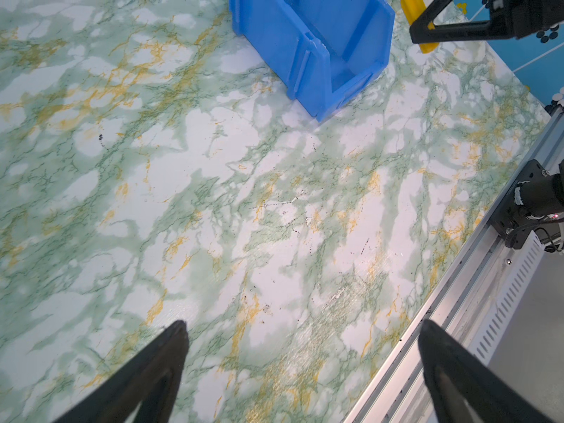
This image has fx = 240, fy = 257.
**Question:** I'm wondering how far the point at x=235, y=89 is from the point at x=122, y=118. (Unit: inches)
**Answer:** 6.2 inches

**Question:** How far does the point at x=122, y=22 lie from the point of view of this shot? (Unit: inches)
**Answer:** 13.8 inches

**Question:** what is distance of the point at x=122, y=118 to the camera
(Unit: inches)
**Answer:** 12.7 inches

**Question:** Out of the point at x=117, y=65 and the point at x=61, y=285, which is closer in?
**Answer:** The point at x=61, y=285

**Question:** From this vantage point, how far off is the point at x=288, y=29? (Unit: inches)
**Answer:** 11.5 inches

**Question:** What's the camera depth reading for the point at x=46, y=298? (Unit: inches)
**Answer:** 10.8 inches

**Question:** Give the depth of the point at x=235, y=89 relative to the camera. (Unit: inches)
**Answer:** 14.3 inches

**Question:** In three-dimensional space, how far apart are the point at x=46, y=298 and the point at x=117, y=65? (Unit: inches)
**Answer:** 11.1 inches

